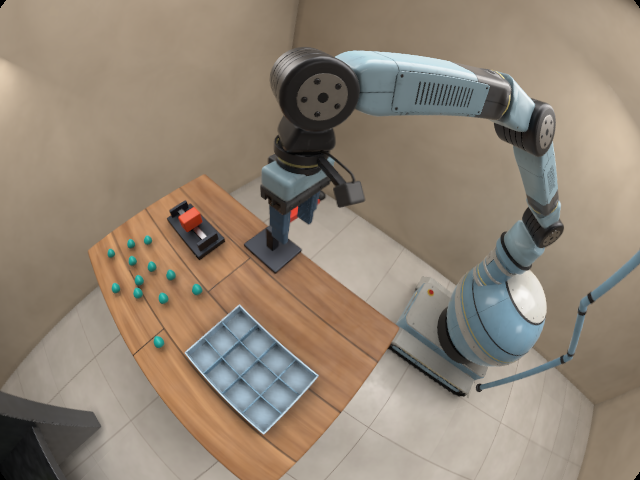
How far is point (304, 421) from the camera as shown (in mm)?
372

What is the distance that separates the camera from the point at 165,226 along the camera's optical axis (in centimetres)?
59.8

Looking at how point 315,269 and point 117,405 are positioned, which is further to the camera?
point 117,405

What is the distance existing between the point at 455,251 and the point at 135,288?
171.2 cm

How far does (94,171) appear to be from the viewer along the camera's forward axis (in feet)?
2.59

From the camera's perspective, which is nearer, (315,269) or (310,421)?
(310,421)

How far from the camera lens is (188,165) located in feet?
4.34

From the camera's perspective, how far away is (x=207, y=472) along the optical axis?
2.174ft

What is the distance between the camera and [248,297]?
52.1 cm

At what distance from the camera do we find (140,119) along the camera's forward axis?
0.87 meters

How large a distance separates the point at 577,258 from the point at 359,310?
4.834 feet

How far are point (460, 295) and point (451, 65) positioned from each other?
3.188 feet

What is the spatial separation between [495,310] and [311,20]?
74.60 inches

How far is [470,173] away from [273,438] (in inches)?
56.28

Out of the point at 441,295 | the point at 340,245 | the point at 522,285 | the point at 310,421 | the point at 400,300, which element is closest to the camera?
the point at 310,421

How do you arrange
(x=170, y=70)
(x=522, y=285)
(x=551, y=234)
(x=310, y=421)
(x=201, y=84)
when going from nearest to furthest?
1. (x=310, y=421)
2. (x=551, y=234)
3. (x=522, y=285)
4. (x=170, y=70)
5. (x=201, y=84)

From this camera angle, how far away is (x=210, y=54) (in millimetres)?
929

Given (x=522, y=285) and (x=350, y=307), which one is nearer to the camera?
(x=350, y=307)

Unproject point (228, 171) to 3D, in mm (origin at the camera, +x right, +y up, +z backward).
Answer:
(-691, 517, -1658)

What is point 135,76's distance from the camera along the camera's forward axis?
692 mm

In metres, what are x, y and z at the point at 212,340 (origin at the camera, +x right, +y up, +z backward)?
(-0.226, -0.211, -0.435)

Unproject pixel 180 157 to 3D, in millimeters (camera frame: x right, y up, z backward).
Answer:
(-860, 508, -1234)

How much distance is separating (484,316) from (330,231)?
118.9 centimetres
